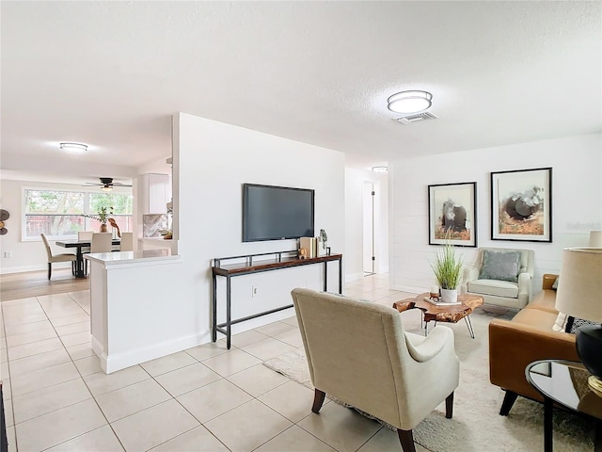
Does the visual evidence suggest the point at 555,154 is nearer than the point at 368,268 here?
Yes

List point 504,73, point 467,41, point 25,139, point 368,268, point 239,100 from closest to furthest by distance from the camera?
point 467,41
point 504,73
point 239,100
point 25,139
point 368,268

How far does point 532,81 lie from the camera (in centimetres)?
255

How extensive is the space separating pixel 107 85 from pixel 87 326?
2.97 metres

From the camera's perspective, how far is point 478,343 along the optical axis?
3434 millimetres

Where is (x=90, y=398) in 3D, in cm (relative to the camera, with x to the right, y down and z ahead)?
(-154, 126, 240)

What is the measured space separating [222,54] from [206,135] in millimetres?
1466

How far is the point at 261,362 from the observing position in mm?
3000

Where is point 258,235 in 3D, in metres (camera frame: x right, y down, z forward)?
(-0.52, 0.12, 3.97)

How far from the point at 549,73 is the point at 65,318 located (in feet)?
19.1

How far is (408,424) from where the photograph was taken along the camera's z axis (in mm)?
1665

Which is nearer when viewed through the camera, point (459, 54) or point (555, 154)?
point (459, 54)

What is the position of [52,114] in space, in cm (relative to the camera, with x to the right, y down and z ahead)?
(-248, -111, 327)

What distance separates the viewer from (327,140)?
14.5ft

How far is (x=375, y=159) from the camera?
19.1 ft

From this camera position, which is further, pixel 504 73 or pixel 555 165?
pixel 555 165

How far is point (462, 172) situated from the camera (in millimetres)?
5156

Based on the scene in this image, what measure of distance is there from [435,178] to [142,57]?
184 inches

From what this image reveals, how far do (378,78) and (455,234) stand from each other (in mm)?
3534

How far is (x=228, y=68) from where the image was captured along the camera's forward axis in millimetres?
2285

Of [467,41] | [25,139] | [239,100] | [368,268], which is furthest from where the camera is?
[368,268]

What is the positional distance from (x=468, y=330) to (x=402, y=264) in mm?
2129

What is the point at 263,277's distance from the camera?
403cm
